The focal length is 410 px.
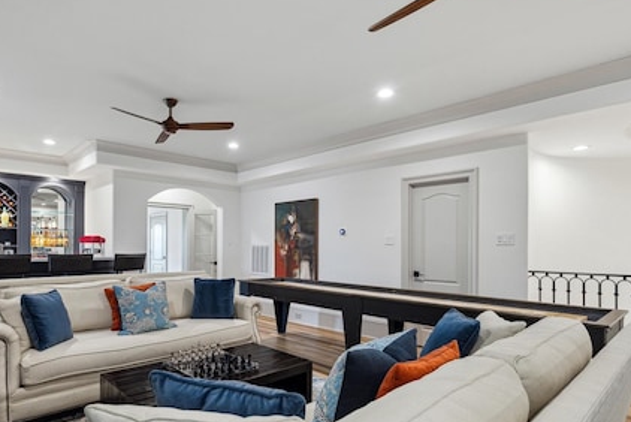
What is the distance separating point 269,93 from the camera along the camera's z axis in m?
3.86

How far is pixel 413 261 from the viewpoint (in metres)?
5.17

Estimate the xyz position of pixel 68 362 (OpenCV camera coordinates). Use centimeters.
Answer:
(-167, 103, 249)

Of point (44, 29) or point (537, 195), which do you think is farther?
point (537, 195)

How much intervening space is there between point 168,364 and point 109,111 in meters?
2.95

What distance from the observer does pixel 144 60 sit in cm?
301

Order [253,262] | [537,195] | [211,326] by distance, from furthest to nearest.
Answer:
[253,262] > [537,195] > [211,326]

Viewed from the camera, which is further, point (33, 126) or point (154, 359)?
point (33, 126)

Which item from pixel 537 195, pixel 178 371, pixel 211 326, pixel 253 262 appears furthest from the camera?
pixel 253 262

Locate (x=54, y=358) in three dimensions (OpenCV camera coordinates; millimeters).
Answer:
(-1733, 981, 2445)

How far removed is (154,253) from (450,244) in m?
6.07

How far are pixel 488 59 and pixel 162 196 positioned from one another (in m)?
6.31

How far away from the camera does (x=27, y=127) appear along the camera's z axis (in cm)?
444

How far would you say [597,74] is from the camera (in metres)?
3.67

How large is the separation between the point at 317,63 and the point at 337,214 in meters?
2.89

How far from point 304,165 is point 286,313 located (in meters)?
2.11

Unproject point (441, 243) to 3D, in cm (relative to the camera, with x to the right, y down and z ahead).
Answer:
(141, 39, 501)

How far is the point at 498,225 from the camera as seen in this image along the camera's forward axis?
448 centimetres

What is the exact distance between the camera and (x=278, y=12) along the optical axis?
2513 millimetres

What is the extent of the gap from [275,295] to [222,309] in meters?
0.94

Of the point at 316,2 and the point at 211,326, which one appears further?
the point at 211,326

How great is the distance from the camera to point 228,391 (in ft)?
3.28

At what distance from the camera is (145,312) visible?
3151mm
